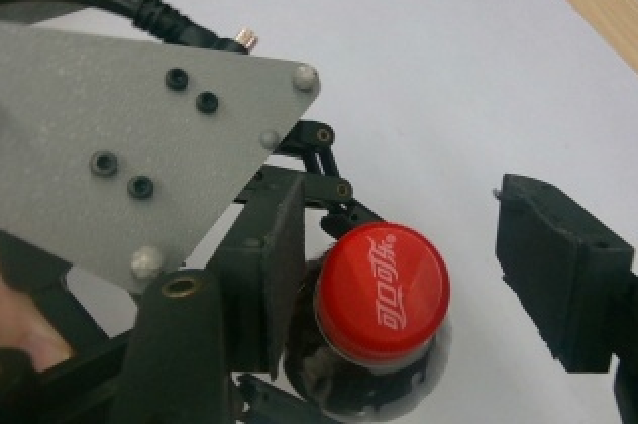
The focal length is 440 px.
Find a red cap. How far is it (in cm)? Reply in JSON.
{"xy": [384, 293], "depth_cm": 10.6}
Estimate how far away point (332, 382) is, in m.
0.14
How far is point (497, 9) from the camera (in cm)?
42.2
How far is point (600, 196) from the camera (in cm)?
34.2
